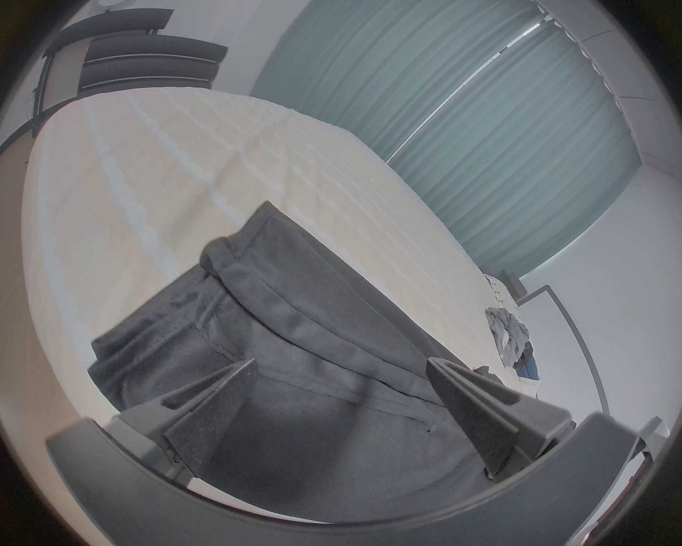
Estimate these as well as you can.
Checking: how far is pixel <477, 134> from my camera right now? (Unit: cm)
98.3
How far is pixel <257, 181> from where the picture was taken? (Unit: cm)
19.2
Where along the depth axis is pixel <200, 299>, counting from the camera? (Unit: cm)
8.9
What is the depth value of pixel <484, 136>? (Unit: cm)
96.4
Does pixel <331, 415> lie farther from the camera than pixel <278, 170>? Reply YES or NO.
NO
need distance pixel <331, 415> to pixel <288, 372>
(Unit: cm)
4.2
How far away does pixel <288, 372> sit from the point where this was shot? (Unit: cm)
10.0
